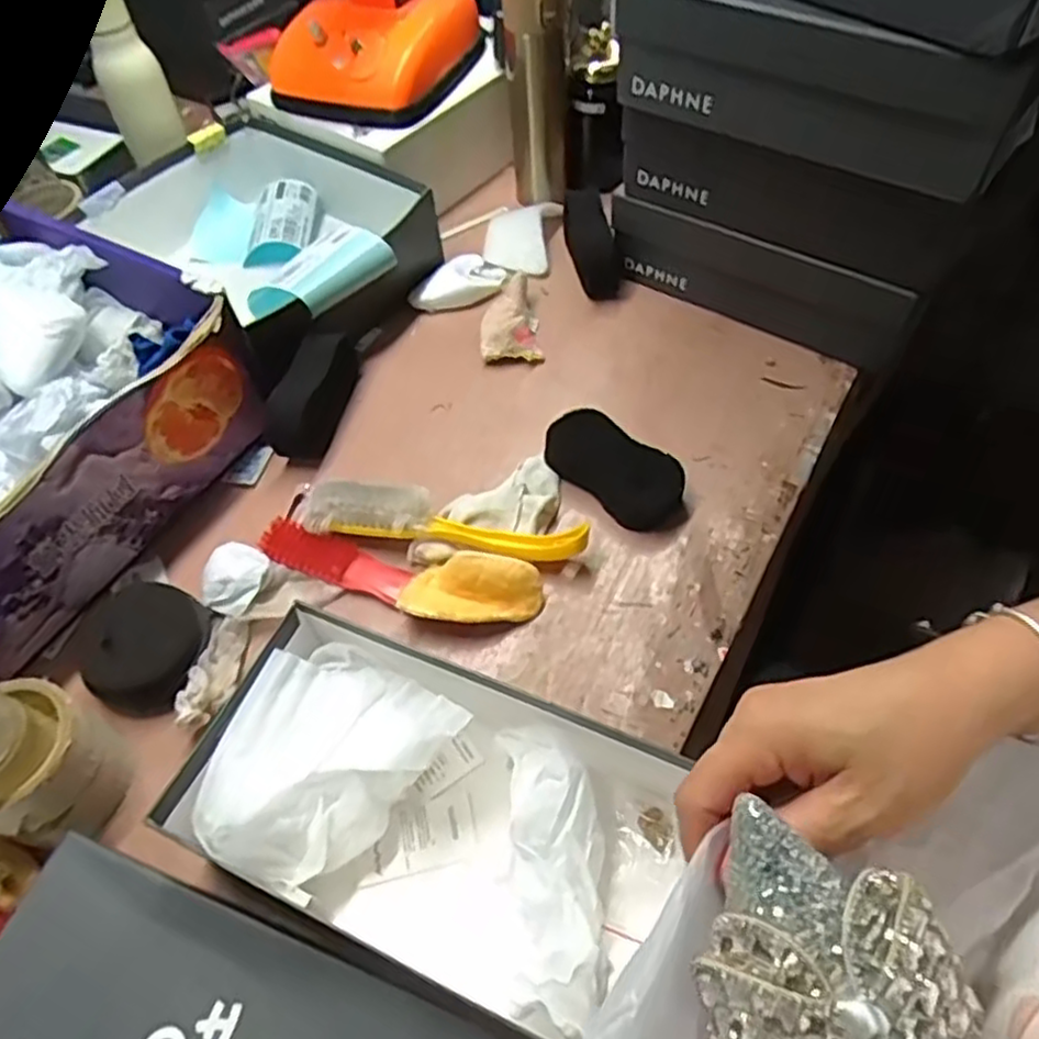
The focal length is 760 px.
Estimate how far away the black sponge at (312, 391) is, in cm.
70.3
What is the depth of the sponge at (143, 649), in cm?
57.5
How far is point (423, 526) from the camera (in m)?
0.60
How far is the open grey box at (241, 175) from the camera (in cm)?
81.0
